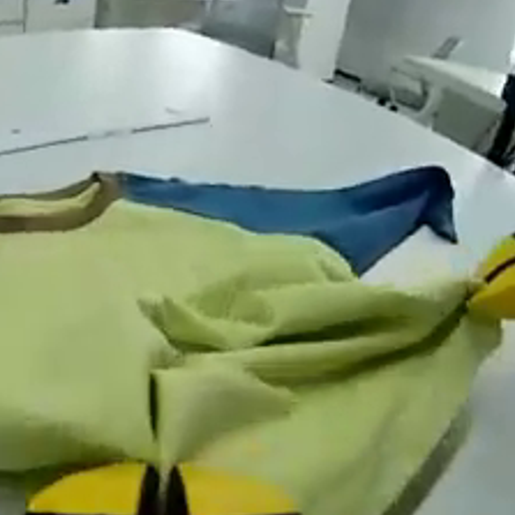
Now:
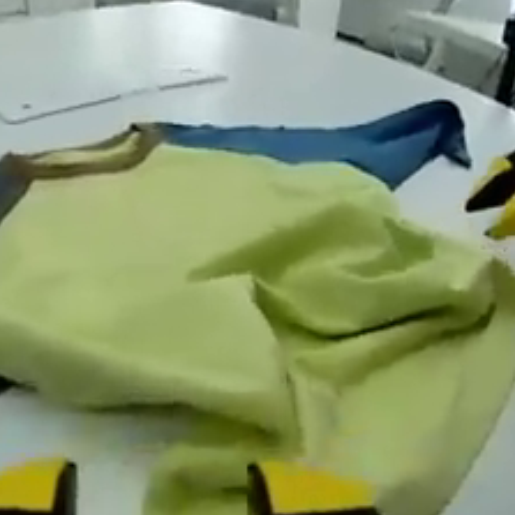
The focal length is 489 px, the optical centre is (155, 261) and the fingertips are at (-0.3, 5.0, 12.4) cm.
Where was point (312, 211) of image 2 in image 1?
[271, 289]
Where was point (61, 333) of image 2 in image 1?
out of view
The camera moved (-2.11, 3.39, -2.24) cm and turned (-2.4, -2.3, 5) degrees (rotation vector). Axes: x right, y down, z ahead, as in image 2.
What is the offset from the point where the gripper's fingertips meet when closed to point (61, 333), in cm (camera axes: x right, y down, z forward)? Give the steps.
Match in image 1: out of view, so can't triangulate
Estimated depth ~ 20.1 cm
Right of the camera = (x - centre x) * depth / focal length = (61 - 155) * 20.1 / 489 = -3.9 cm
Down from the camera = (y - centre y) * depth / focal length = (333 - 261) * 20.1 / 489 = 3.0 cm
Offset = (right, down, depth) - fingertips = (-3.9, 3.0, 20.1) - (-0.3, 5.0, 12.4) = (-3.6, -2.0, 7.7) cm
If I closed now, would that point be between the fingertips? no
